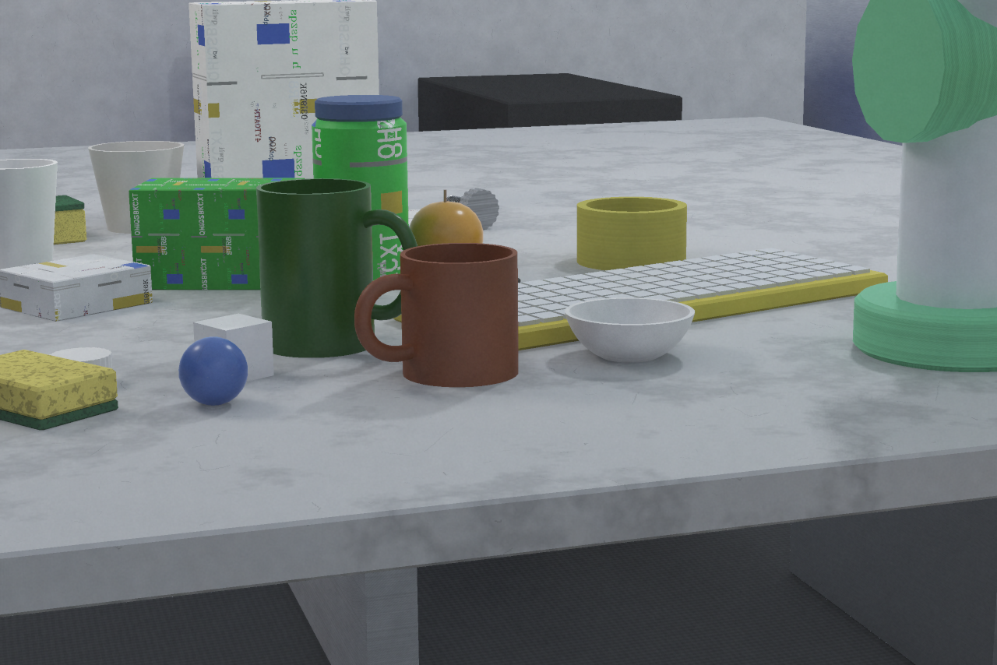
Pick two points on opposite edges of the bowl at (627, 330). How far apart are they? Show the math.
Physical span ~ 7.2 cm
Edges: (572, 330), (687, 330)
Span in the image = 687 - 572 = 115 px
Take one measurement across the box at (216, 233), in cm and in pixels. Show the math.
Physical span ~ 8.7 cm
Edges: (216, 178), (216, 289)
Span in the image = 289 - 178 = 111 px
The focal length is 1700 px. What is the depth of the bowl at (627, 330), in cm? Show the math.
Depth = focal length * physical span / span in the image = 1700 * 7.2 / 115 = 106.4 cm
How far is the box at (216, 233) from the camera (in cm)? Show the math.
Depth = focal length * physical span / span in the image = 1700 * 8.7 / 111 = 133.2 cm
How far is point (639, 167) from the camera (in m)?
2.006
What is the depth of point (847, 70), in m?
2.930
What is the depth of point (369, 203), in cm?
110.8
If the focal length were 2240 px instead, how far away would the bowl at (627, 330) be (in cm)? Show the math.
Depth = focal length * physical span / span in the image = 2240 * 7.2 / 115 = 140.2 cm
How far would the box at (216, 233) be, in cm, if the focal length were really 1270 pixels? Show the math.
Depth = focal length * physical span / span in the image = 1270 * 8.7 / 111 = 99.5 cm
